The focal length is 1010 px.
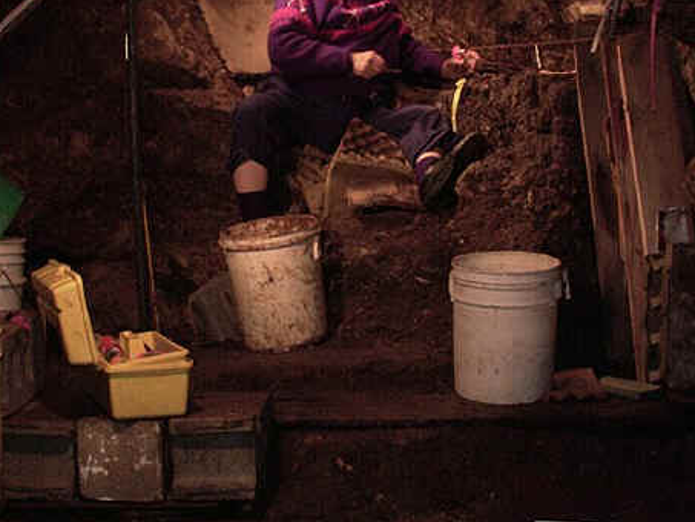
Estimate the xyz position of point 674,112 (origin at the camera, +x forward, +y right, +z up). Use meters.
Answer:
(5.60, 1.83, 0.83)

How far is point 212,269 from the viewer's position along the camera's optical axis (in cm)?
710

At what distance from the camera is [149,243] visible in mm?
7115

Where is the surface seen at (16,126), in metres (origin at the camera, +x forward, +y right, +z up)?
(6.90, -2.28, 0.92)

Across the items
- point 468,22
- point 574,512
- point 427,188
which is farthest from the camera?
point 468,22

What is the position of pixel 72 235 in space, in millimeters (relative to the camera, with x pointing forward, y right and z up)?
(7102, -1928, 181)

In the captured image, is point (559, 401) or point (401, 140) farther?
point (401, 140)

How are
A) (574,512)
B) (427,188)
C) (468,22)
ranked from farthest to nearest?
(468,22), (427,188), (574,512)

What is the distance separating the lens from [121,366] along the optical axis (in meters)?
4.86

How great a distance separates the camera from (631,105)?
5.59m

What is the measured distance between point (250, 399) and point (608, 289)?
90.8 inches

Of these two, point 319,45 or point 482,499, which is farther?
point 319,45

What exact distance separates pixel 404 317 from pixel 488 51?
84.7 inches

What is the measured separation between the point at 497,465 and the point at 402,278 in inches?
66.8

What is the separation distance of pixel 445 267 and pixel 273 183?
54.9 inches

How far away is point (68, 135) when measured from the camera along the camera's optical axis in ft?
22.9

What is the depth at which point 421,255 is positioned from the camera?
21.7 ft

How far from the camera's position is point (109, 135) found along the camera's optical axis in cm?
708

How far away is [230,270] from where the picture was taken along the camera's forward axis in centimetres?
618

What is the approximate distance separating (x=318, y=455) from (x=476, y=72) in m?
3.12

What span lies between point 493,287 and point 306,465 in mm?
1349

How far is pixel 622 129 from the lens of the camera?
5745mm

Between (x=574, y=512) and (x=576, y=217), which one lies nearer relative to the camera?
(x=574, y=512)
